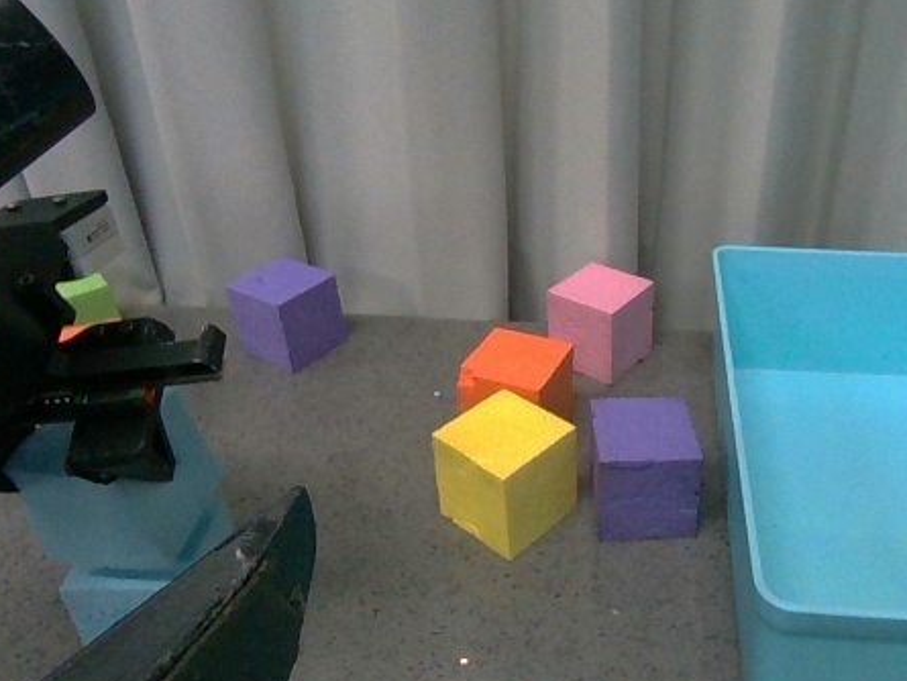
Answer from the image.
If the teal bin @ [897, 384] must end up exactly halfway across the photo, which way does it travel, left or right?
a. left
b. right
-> a
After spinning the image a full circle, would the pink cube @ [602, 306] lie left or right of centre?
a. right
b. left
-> a
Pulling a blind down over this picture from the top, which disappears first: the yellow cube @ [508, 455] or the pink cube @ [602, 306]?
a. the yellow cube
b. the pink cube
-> b
